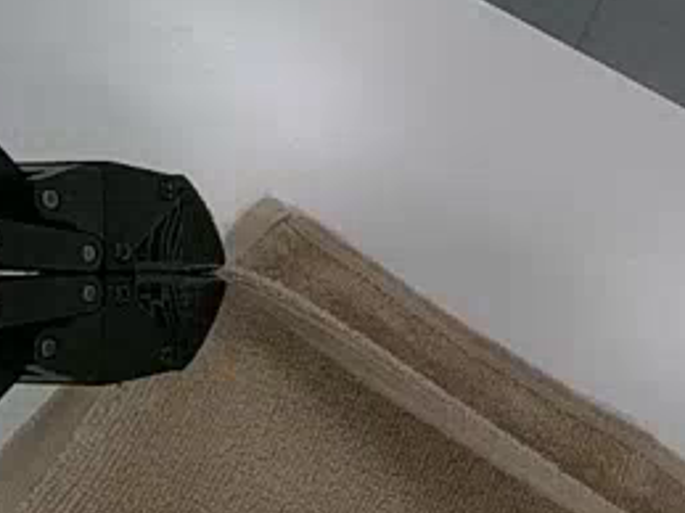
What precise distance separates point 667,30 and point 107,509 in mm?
1689

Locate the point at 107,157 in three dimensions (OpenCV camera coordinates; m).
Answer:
(-0.099, -0.042, 0.260)

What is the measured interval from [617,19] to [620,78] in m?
1.347

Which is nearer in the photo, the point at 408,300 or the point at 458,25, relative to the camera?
the point at 408,300

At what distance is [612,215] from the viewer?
0.902 ft

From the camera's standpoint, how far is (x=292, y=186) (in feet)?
0.864

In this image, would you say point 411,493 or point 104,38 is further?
point 104,38

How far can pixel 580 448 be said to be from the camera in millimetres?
231

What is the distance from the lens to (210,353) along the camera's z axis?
0.755 feet

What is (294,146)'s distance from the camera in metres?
0.271

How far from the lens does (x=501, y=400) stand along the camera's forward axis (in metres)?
0.235

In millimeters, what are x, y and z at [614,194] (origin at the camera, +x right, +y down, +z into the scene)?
(140, -32, 279)

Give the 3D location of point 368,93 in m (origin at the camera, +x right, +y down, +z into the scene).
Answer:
(0.014, -0.080, 0.286)

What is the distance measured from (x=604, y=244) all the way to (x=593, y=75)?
0.103 meters

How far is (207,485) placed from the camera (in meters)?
0.213

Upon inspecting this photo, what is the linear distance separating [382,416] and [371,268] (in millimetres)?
64

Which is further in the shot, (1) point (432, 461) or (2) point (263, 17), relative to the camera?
(2) point (263, 17)

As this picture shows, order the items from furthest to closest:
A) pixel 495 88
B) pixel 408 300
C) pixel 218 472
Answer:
1. pixel 495 88
2. pixel 408 300
3. pixel 218 472

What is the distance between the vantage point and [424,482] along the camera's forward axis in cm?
22.0

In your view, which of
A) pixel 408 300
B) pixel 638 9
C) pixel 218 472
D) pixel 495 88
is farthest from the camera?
pixel 638 9

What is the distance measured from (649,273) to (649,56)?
1386 millimetres

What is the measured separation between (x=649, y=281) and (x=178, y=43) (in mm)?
254

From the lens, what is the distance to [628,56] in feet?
4.508
